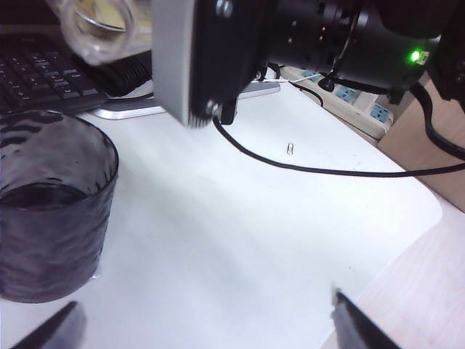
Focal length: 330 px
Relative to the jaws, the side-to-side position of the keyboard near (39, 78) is 0.19 m to the left.
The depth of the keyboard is 0.32 m.
